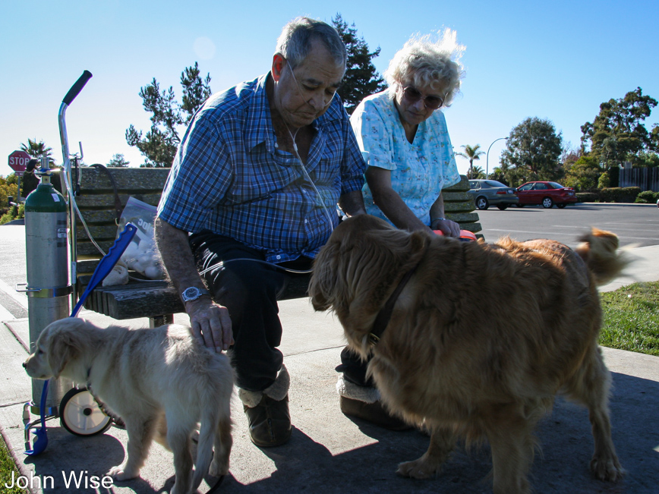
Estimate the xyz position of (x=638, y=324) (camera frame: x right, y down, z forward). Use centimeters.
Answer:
(295, 74, 461)

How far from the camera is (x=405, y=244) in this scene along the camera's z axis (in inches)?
79.1

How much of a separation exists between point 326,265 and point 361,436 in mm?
1286

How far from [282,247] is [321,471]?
120cm

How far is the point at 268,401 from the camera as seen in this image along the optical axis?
8.62ft

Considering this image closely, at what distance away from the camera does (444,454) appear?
7.95ft

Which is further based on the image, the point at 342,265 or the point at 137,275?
the point at 137,275

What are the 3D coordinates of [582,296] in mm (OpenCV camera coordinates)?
(1209, 235, 2310)

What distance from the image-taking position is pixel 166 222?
2.50 m

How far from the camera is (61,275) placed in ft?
8.95

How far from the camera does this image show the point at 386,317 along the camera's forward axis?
6.55ft

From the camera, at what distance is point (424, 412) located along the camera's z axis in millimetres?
2078

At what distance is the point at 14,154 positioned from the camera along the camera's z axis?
62.8ft

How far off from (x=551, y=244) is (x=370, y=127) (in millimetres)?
1440

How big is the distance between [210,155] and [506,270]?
1559 millimetres

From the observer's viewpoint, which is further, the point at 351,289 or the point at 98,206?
the point at 98,206

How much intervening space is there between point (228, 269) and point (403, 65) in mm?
1898

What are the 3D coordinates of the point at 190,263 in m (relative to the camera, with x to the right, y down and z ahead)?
(-0.68, 0.08, 2.43)

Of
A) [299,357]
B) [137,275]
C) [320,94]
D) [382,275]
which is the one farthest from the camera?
[299,357]

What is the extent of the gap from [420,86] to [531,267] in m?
1.62

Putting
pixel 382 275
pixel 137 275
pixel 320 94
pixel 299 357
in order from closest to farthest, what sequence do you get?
1. pixel 382 275
2. pixel 320 94
3. pixel 137 275
4. pixel 299 357

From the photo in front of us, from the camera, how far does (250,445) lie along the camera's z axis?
2.67 meters

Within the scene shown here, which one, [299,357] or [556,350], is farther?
[299,357]
